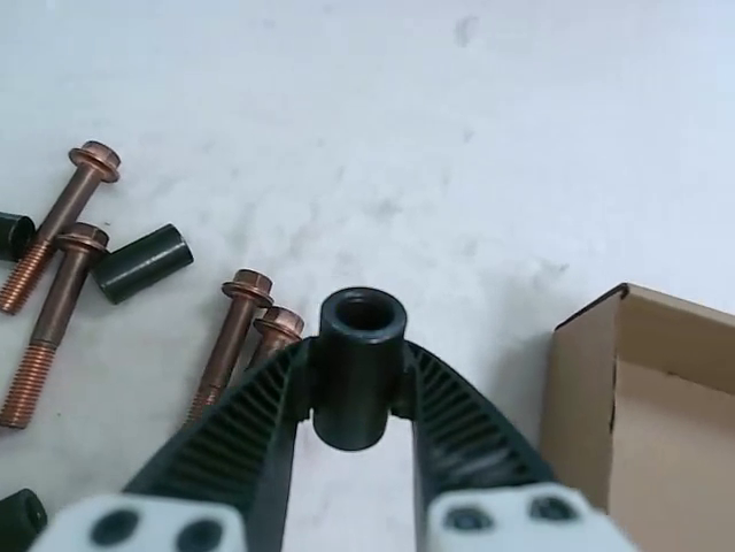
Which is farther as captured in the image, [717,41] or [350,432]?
[717,41]

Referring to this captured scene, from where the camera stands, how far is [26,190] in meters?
0.215

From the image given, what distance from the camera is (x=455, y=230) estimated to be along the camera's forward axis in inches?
9.37

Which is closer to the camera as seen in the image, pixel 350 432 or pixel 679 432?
pixel 350 432

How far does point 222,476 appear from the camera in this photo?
0.280ft

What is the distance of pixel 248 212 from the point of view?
0.226 metres

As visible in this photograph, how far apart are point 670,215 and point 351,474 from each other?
20.2 centimetres

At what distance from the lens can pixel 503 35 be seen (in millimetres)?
299

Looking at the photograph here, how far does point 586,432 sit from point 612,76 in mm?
221

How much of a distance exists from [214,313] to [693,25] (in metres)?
0.347

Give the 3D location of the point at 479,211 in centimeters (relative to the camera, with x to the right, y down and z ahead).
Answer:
(4.8, -3.1, 24.5)

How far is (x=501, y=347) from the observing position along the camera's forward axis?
0.218 meters

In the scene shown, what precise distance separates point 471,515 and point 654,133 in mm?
275

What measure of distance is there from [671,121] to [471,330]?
18.2 cm

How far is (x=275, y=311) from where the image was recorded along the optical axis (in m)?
0.194

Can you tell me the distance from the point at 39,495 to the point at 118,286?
7.3cm

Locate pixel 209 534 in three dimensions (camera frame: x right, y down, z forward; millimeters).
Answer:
(-23, 36, 72)

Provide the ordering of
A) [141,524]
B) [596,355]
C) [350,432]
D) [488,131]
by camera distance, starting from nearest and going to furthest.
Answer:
[141,524], [350,432], [596,355], [488,131]

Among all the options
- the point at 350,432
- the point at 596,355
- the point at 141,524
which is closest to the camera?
the point at 141,524

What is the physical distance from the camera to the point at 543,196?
0.255 metres

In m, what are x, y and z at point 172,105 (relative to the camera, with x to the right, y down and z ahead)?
(-0.095, -0.080, 0.243)

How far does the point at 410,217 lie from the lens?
23.7 centimetres

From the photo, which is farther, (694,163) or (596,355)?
(694,163)
